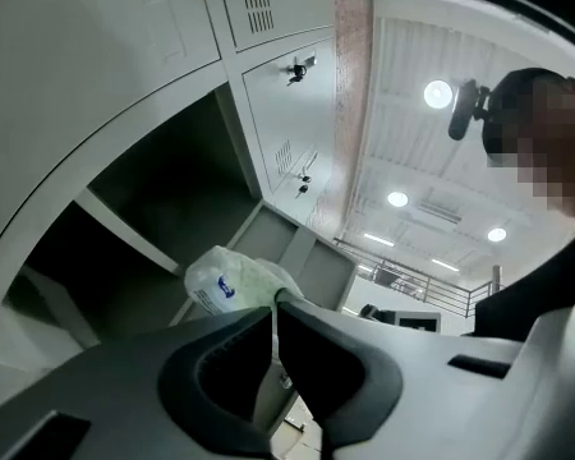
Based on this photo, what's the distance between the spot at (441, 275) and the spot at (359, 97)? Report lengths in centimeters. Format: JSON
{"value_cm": 539.2}

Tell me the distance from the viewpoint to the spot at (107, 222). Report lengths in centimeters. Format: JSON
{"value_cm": 18.5}

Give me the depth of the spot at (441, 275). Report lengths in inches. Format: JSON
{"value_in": 193.5}

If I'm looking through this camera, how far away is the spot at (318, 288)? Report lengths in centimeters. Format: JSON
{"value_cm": 38.7}

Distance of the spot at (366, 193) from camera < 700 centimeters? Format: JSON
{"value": true}

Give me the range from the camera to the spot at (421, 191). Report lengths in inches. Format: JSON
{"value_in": 161.5}

